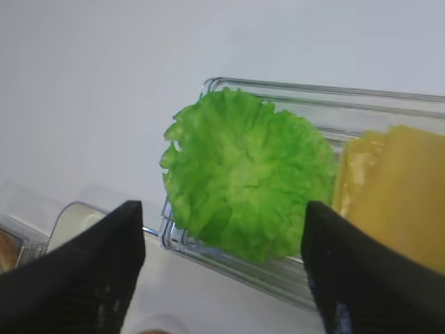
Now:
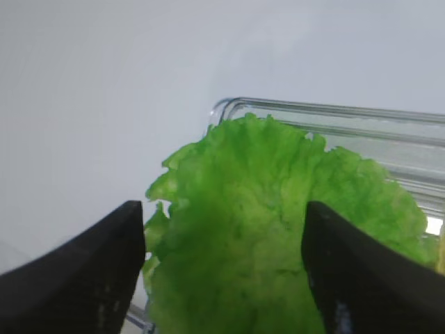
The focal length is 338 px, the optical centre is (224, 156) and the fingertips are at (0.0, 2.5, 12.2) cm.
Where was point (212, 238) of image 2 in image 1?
[204, 162]
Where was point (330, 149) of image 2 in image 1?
[278, 111]
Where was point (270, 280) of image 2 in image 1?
[240, 191]
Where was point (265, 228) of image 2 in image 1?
[237, 160]
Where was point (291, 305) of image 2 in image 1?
[253, 205]
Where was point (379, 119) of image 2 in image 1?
[308, 91]
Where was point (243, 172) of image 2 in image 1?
[222, 124]
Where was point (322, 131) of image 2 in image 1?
[272, 99]
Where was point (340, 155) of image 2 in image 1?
[284, 115]
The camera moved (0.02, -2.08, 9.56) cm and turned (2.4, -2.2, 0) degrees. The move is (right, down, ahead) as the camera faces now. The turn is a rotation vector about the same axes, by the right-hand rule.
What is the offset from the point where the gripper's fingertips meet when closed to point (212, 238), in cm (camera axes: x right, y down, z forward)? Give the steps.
Match in image 1: (204, 162)
Lens distortion: small
With the camera's turn undone = (204, 162) rotated by (-2.4, 2.2, 0) degrees = (217, 176)
Disparity in y = 176 − 238 = -62 px
Pixels from centre = 176 − 156 = 20 px
Depth = (focal length × move down − pixels from centre × move ahead) ÷ disparity = (338 × (-2.08) − 20 × 9.56) ÷ (-62) = (-703.04 − 191.2) ÷ (-62) = -894.24 ÷ (-62) = 14.4 cm
Right of the camera = (x − centre x) × depth ÷ focal length = (212 − 224) × 14.4 ÷ 338 = -0.5 cm
Down from the camera = (y − centre y) × depth ÷ focal length = (238 − 156) × 14.4 ÷ 338 = 3.5 cm
From the fingertips = (right, down, depth) − fingertips = (-0.5, 3.5, 14.4) − (0.0, 2.5, 12.2) = (-0.5, 1.0, 2.2) cm
Between the fingers? no
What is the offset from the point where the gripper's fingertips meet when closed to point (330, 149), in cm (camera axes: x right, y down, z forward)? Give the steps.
Match in image 1: (278, 111)
Lens distortion: small
With the camera's turn undone = (278, 111) rotated by (-2.4, 2.2, 0) degrees = (291, 125)
Disparity in x = 291 − 330 = -39 px
Pixels from centre = 291 − 224 = 67 px
Depth = (focal length × move right − pixels from centre × move ahead) ÷ disparity = (338 × 0.02 − 67 × 9.56) ÷ (-39) = (6.76 − 640.52) ÷ (-39) = -633.76 ÷ (-39) = 16.3 cm
Right of the camera = (x − centre x) × depth ÷ focal length = (330 − 224) × 16.3 ÷ 338 = 5.1 cm
Down from the camera = (y − centre y) × depth ÷ focal length = (149 − 156) × 16.3 ÷ 338 = -0.3 cm
From the fingertips = (right, down, depth) − fingertips = (5.1, -0.3, 16.3) − (0.0, 2.5, 12.2) = (5.1, -2.8, 4.1) cm
Between the fingers? no
